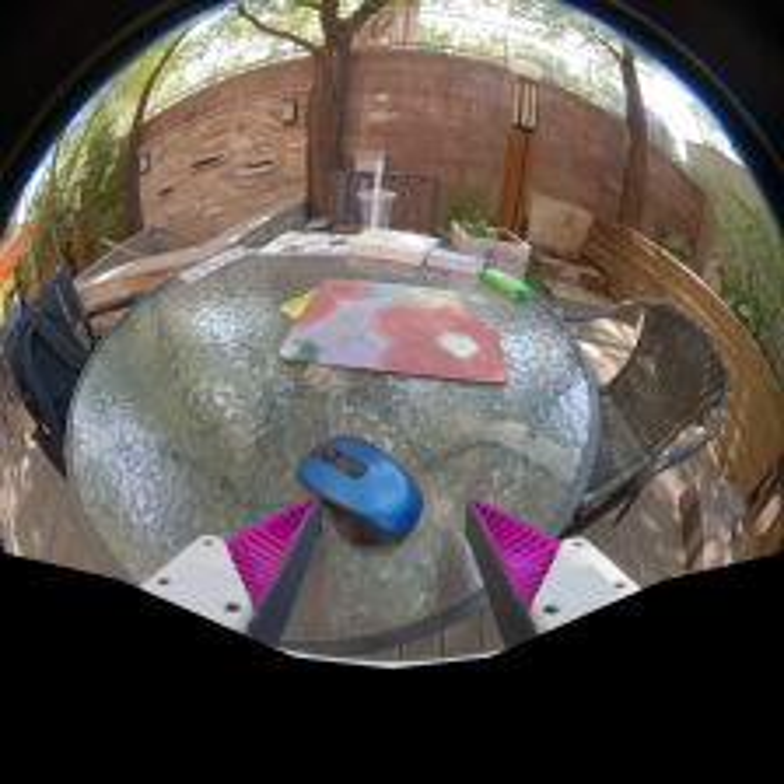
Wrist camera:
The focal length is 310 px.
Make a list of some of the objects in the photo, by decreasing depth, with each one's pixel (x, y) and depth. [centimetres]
1. white planter box: [512, 253]; 158.3 cm
2. clear plastic cup: [365, 197]; 58.1 cm
3. white book: [393, 246]; 53.0 cm
4. green highlighter: [498, 278]; 48.2 cm
5. yellow sticky note: [299, 306]; 40.1 cm
6. floral mouse pad: [351, 323]; 37.1 cm
7. blue computer mouse: [379, 498]; 19.0 cm

